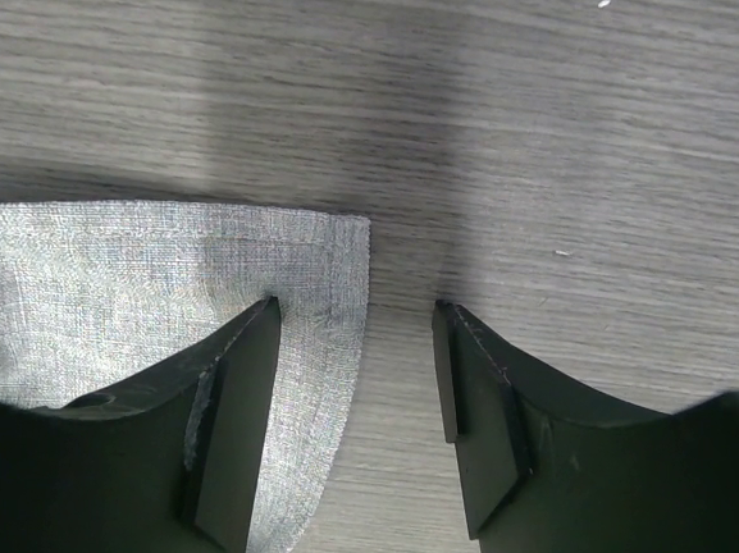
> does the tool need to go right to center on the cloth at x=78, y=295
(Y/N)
N
